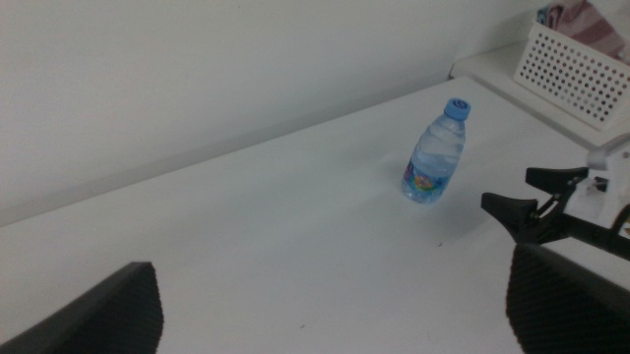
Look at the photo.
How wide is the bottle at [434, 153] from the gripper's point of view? I'd put it at 62 millimeters.
